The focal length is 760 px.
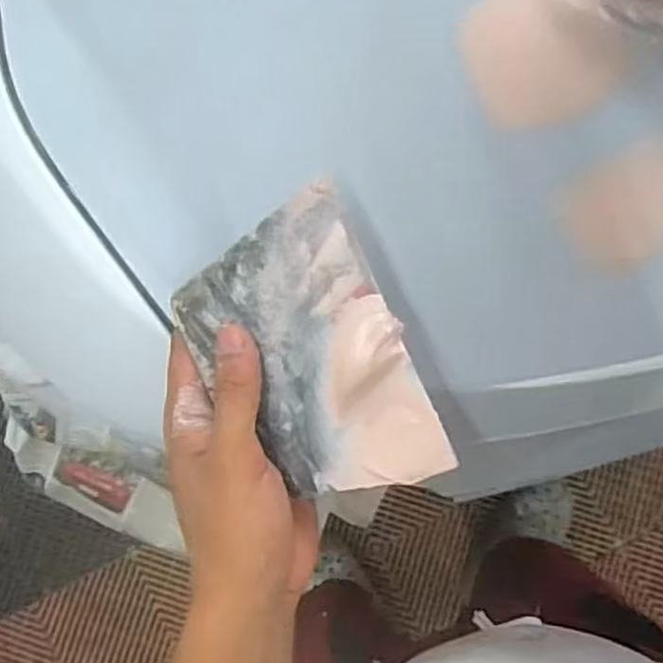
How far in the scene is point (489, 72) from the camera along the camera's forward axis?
39.6 centimetres

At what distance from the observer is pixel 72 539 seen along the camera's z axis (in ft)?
4.478

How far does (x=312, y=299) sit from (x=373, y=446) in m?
0.075

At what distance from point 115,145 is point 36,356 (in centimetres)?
14.3

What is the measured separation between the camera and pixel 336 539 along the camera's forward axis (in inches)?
54.58

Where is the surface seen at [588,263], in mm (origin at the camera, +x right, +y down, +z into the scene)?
(134, -35, 406)

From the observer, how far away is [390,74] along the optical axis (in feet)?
1.375

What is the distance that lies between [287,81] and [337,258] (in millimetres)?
121

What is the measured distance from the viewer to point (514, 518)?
1.375 meters

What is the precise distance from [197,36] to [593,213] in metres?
0.229

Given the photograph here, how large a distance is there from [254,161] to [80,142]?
0.298 ft

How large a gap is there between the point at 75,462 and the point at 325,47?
0.394 m

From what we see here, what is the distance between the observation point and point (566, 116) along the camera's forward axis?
0.396m

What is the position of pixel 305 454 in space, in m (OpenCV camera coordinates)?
(-0.013, 0.060, 0.363)

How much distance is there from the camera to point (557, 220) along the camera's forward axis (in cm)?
40.4

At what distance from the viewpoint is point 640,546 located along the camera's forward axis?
56.33 inches

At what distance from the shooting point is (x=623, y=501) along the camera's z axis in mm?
1435

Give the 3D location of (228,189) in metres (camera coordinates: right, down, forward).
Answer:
(-0.056, -0.076, 0.409)
